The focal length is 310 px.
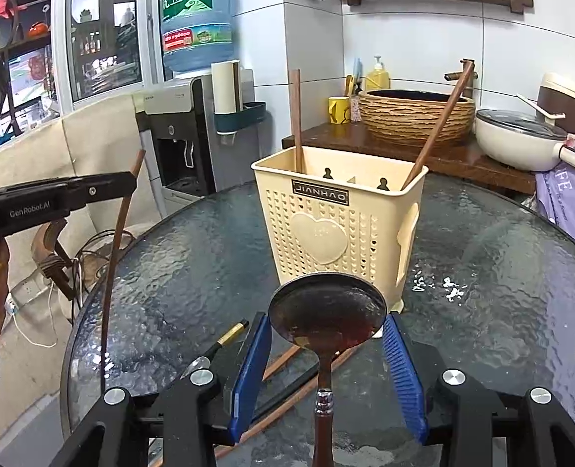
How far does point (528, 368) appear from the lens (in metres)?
0.20

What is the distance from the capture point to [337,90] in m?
1.20

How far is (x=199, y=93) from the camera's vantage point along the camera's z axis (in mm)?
862

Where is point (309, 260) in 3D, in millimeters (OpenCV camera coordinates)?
(20, 25, 287)

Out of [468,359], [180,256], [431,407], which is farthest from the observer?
[180,256]

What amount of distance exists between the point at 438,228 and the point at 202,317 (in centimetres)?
36.4

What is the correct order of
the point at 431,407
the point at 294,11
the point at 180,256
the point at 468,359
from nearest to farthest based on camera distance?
1. the point at 431,407
2. the point at 468,359
3. the point at 180,256
4. the point at 294,11

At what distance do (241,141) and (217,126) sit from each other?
0.538ft

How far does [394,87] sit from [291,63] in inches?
18.14

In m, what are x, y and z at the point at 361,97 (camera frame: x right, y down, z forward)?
(0.219, -0.426, 0.863)

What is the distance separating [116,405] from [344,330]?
0.285 feet

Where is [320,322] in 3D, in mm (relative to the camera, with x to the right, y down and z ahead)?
(12, 35, 116)

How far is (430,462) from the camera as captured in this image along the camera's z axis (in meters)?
0.16

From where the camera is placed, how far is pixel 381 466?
6.68 inches

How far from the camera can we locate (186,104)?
0.87 m

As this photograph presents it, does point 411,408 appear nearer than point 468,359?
Yes

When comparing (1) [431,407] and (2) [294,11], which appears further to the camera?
(2) [294,11]

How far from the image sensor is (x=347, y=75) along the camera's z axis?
1197 mm

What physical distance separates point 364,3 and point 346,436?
1.40m

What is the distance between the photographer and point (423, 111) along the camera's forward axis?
0.72 metres

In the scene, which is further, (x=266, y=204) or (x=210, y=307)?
(x=210, y=307)

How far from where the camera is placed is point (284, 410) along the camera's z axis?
22.4 cm

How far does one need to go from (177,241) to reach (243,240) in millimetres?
118
